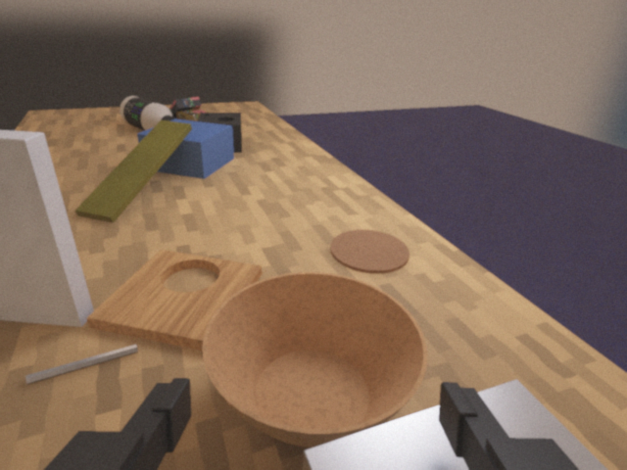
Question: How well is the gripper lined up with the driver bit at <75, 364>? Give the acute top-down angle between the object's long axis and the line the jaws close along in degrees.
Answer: 28

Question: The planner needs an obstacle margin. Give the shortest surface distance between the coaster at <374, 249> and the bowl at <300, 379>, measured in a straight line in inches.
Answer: 4.1

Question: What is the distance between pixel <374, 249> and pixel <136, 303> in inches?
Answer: 9.4

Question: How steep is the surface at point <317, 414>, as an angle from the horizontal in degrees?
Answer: 0

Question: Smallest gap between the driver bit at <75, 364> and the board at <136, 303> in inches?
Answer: 0.4

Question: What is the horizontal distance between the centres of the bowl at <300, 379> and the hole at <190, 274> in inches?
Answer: 6.5

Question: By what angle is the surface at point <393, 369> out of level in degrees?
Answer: 60

